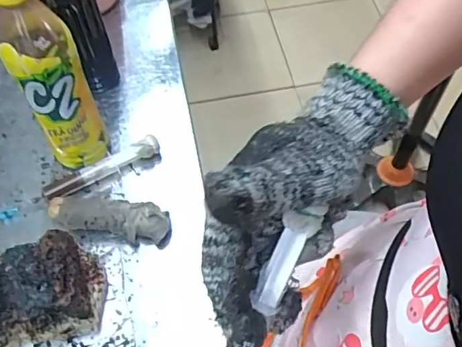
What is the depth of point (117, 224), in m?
0.462
